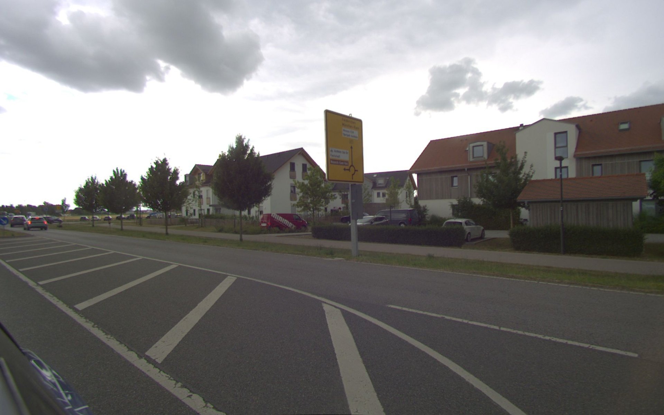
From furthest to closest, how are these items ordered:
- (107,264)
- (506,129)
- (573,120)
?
(506,129), (573,120), (107,264)

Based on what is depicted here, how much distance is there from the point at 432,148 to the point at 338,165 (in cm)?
2931

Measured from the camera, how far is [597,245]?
48.6ft

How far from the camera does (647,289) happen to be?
23.0 ft

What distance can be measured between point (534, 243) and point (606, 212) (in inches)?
132

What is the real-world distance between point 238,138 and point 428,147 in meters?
25.5

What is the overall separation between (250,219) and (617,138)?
114 ft

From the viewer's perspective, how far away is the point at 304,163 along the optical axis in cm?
4830

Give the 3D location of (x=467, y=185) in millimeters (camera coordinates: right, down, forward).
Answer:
(13862, -2007, 34011)

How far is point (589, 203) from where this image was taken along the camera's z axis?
16.2 meters

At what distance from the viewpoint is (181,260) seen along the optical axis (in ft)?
37.3

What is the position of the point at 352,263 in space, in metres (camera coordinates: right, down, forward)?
(0.78, 1.68, 10.51)

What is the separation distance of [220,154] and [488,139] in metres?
27.6

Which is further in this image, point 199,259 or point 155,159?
point 155,159

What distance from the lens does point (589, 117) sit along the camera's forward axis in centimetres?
3130

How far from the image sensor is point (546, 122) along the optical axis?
29.6 m

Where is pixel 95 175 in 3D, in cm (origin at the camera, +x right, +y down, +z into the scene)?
(-3223, -417, 4809)

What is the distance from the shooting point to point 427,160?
125 ft

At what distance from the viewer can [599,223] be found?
16.0 m

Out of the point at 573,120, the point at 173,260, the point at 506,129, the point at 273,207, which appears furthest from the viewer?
the point at 273,207

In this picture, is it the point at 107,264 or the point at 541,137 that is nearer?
the point at 107,264

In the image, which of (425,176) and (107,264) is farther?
(425,176)

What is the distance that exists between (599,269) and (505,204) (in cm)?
834
